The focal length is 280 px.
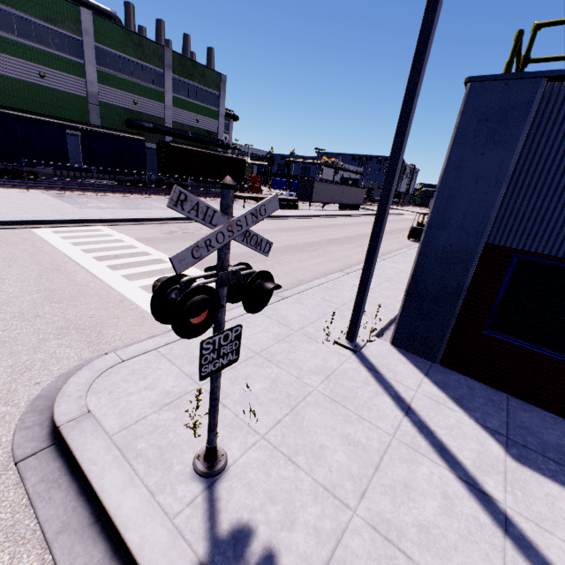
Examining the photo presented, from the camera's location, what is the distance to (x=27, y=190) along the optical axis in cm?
1906

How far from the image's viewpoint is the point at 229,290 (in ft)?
8.79

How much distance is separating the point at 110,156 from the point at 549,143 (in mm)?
30998

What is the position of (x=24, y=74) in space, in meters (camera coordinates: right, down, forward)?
(-21.72, -17.49, 23.77)

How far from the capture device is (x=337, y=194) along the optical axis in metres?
40.2

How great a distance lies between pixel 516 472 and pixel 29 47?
125ft

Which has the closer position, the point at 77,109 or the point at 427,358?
the point at 427,358

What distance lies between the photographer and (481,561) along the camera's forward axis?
260 cm

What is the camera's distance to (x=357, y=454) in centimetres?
349

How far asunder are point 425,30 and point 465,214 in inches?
111

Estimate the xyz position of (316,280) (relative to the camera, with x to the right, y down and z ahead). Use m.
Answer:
(1.14, -0.07, 9.51)

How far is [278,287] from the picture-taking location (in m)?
2.60

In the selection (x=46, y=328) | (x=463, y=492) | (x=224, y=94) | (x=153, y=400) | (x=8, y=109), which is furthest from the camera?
(x=224, y=94)

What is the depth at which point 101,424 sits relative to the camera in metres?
3.41

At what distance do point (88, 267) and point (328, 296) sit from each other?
7.40 m

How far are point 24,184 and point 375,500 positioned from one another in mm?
28686

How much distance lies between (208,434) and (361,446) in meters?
1.97

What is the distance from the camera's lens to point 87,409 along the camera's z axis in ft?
11.7

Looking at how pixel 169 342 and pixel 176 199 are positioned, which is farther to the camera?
pixel 169 342

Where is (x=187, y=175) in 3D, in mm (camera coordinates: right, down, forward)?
(-10949, -12375, 32594)

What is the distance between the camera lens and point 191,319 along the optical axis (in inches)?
80.6

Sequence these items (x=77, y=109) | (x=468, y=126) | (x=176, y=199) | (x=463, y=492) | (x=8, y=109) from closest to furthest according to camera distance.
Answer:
(x=176, y=199), (x=463, y=492), (x=468, y=126), (x=8, y=109), (x=77, y=109)

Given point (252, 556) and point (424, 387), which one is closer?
point (252, 556)
